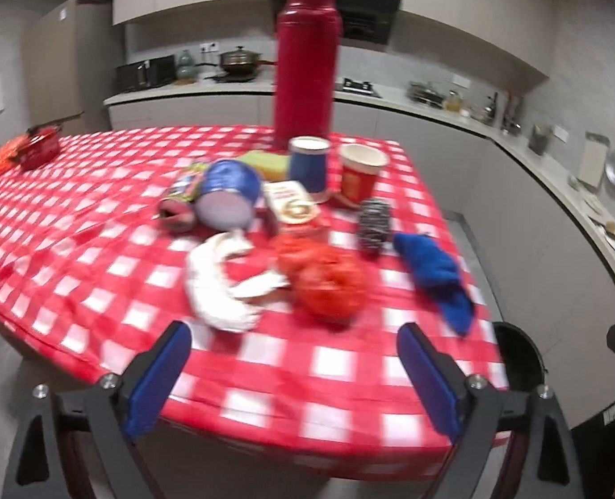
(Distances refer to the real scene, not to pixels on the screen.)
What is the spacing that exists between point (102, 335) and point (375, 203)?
34.6 centimetres

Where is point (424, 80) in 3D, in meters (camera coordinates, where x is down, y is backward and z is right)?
(-1.379, -1.766, 0.984)

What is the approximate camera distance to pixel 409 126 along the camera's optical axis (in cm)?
157.9

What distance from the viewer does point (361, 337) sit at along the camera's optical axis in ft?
0.784

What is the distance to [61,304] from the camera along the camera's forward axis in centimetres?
21.0

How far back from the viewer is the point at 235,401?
0.182 m

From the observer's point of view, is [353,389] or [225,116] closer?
[353,389]

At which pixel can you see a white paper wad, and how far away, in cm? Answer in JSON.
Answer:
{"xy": [218, 284], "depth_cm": 22.9}

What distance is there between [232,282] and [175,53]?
2491mm

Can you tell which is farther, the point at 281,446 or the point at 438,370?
the point at 281,446

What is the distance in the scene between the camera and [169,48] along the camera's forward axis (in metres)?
1.668

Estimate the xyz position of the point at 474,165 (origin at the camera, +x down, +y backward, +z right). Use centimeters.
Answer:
(-61.5, -167.6, 124.4)

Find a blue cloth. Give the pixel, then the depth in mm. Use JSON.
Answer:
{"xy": [433, 271], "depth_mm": 264}

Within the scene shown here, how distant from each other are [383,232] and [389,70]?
6.916 ft

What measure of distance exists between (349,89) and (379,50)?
1.929ft

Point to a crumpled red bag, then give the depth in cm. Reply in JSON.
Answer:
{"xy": [326, 280], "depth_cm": 23.4}

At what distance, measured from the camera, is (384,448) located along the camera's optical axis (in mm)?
162

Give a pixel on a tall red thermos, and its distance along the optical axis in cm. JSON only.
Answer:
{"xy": [305, 61], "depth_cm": 41.4}

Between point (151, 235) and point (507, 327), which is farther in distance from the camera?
point (507, 327)

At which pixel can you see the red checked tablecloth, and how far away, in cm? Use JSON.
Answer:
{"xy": [88, 284], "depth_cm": 23.8}

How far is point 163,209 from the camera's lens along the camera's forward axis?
0.998 feet

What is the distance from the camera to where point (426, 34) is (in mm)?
1487

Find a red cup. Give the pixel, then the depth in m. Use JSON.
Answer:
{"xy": [358, 174], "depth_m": 0.357}
